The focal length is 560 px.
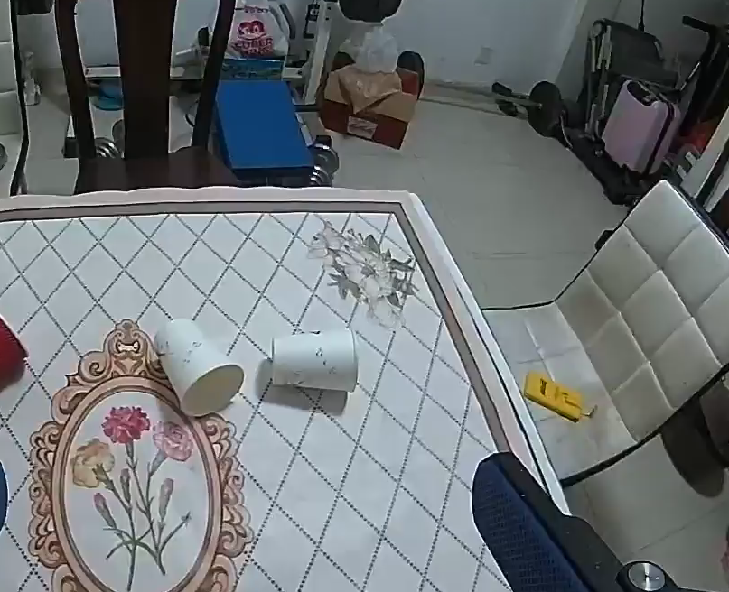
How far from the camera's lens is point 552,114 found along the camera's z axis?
2909mm

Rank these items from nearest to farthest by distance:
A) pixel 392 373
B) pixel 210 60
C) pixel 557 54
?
1. pixel 392 373
2. pixel 210 60
3. pixel 557 54

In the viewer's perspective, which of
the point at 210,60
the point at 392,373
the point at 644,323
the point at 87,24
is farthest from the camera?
the point at 87,24

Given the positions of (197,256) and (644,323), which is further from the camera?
(644,323)

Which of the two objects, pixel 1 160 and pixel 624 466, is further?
pixel 624 466

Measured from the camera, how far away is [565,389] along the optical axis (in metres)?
1.15

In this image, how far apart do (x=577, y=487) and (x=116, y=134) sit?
73.93 inches

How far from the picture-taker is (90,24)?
195.0 cm

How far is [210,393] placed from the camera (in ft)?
1.78

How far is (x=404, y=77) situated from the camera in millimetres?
2311

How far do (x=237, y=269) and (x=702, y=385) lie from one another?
2.997 feet

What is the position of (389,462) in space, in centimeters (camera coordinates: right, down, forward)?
(3.2, 18.0, 59.2)

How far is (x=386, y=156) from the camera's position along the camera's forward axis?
236.2 centimetres

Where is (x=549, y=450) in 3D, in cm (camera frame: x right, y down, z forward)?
(37.9, 30.0, 104.2)

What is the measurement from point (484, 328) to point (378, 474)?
281 mm

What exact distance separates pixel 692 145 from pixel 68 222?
3.01m

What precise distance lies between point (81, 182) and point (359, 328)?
3.040 feet

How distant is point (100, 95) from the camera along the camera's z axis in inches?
83.37

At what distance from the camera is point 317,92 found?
2328 mm

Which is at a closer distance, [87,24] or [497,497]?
[497,497]

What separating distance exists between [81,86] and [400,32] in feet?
6.14

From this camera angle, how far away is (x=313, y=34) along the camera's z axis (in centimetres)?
222.1

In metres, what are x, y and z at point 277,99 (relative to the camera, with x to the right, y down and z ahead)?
(-0.299, -0.726, 1.957)
